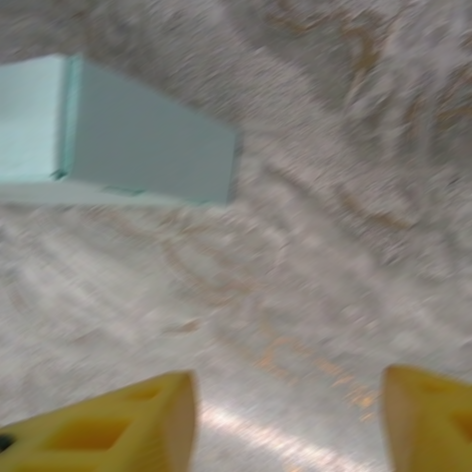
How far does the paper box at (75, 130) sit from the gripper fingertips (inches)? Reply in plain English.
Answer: The fingertips are 4.1 inches from the paper box at (75, 130).
